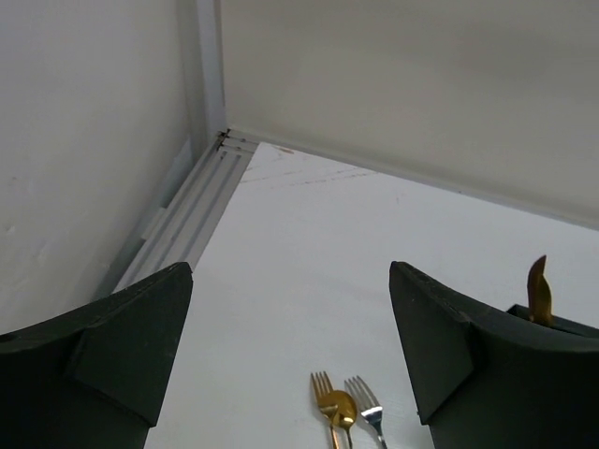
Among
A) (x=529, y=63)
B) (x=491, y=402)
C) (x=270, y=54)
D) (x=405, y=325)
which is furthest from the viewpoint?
(x=270, y=54)

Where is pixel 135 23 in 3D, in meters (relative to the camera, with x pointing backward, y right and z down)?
(-0.504, -0.232, -0.287)

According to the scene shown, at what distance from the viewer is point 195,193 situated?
0.662 meters

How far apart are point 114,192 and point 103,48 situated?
20.2 centimetres

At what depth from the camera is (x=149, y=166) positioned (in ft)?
2.161

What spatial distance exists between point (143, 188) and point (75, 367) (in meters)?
0.632

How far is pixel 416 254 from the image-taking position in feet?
2.031

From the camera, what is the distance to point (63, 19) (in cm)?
37.1

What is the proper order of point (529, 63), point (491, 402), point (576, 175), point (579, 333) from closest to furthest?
point (491, 402), point (579, 333), point (529, 63), point (576, 175)

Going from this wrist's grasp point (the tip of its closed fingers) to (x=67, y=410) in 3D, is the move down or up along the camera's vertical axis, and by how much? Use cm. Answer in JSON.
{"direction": "down", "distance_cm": 2.0}

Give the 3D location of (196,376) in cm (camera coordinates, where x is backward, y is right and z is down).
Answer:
(-45.2, -13.2, 18.2)

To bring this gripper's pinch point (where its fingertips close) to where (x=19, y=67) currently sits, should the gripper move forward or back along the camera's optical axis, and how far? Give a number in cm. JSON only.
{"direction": "forward", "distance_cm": 18.3}

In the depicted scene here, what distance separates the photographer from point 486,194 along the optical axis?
0.749 m

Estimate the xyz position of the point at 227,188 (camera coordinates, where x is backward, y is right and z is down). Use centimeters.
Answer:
(-66.9, -13.6, -7.6)

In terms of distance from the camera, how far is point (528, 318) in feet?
1.348

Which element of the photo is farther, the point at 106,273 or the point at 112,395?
the point at 106,273

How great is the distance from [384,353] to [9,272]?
0.454 m

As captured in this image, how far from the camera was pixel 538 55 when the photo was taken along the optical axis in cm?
54.2

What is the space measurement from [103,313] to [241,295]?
44.6 centimetres

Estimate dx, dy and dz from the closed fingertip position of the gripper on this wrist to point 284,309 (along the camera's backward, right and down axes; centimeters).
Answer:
(-37.5, -2.0, 9.7)

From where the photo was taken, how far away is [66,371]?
72 millimetres

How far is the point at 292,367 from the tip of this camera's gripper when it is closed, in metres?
0.363

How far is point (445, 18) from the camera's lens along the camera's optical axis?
1.747ft

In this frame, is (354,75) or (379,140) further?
(379,140)

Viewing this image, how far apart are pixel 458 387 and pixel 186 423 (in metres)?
0.418

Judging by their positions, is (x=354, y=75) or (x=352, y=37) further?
(x=354, y=75)

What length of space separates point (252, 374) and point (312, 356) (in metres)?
0.082
